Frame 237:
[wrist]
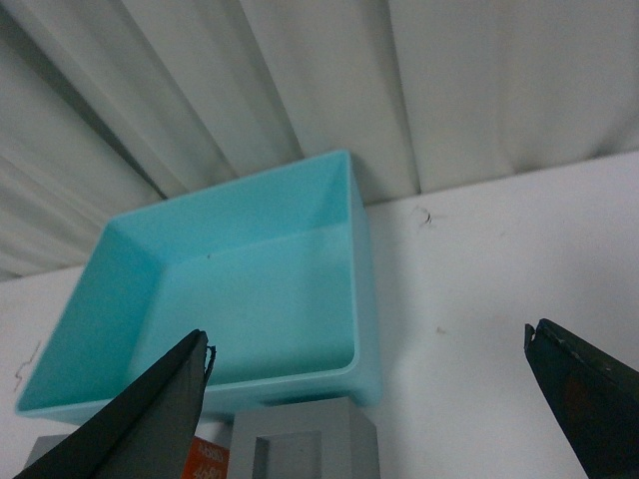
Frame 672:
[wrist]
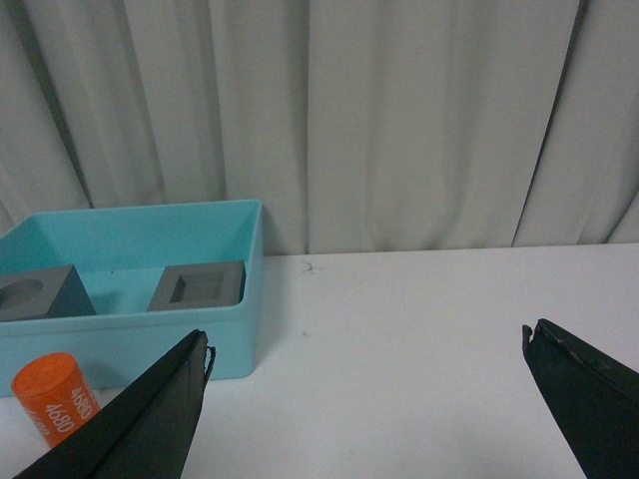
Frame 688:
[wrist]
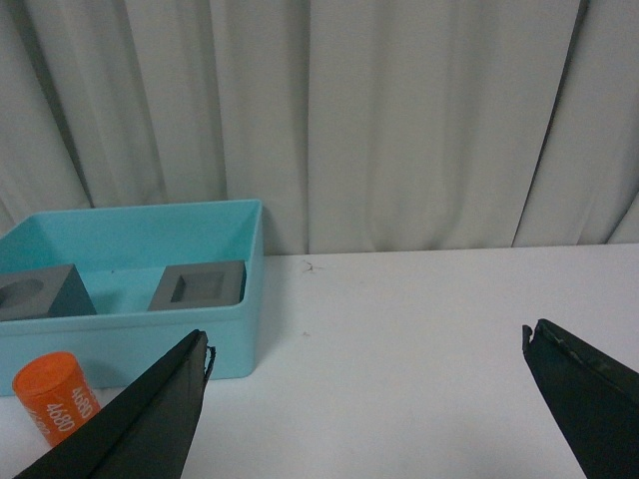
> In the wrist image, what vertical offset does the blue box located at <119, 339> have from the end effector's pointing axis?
7.5 inches down
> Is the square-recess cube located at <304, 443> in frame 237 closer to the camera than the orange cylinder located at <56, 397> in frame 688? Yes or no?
Yes
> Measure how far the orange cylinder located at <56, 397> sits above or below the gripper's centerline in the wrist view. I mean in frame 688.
7.6 inches down
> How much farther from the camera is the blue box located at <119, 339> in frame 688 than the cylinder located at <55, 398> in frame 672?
2.0 inches
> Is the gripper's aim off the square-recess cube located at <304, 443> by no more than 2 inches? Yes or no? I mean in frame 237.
No
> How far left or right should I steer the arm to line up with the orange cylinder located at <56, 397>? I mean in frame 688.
8.6 inches left
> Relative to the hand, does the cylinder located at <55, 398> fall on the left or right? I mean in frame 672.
Left
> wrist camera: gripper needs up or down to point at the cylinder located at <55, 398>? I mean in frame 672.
Down
